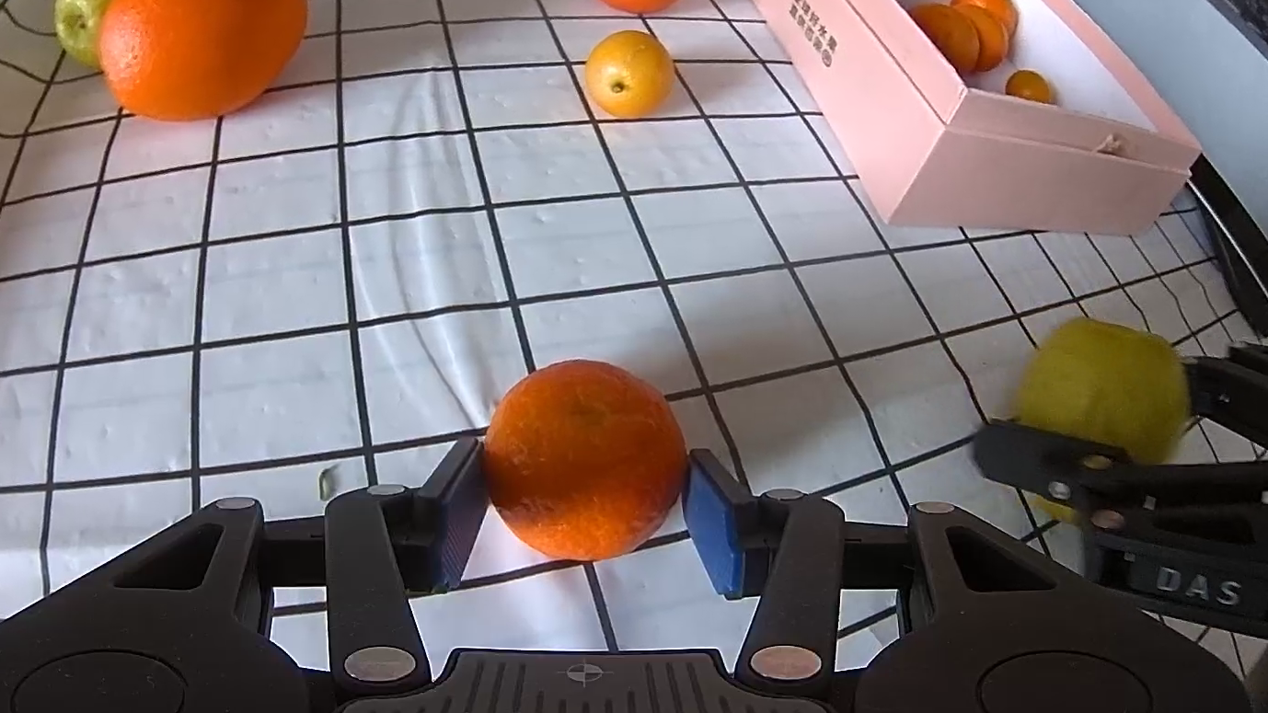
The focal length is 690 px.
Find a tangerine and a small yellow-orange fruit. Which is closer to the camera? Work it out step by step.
Tangerine: at (585, 455), depth ≈ 12.9 cm
Small yellow-orange fruit: at (628, 74), depth ≈ 23.9 cm
Depths: 12.9 < 23.9
Answer: tangerine
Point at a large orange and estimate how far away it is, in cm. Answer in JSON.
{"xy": [203, 28], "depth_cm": 18.9}
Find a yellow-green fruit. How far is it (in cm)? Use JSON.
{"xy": [1105, 391], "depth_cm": 14.4}
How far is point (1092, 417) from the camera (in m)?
0.145
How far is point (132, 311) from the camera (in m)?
0.177
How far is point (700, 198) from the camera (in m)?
0.239
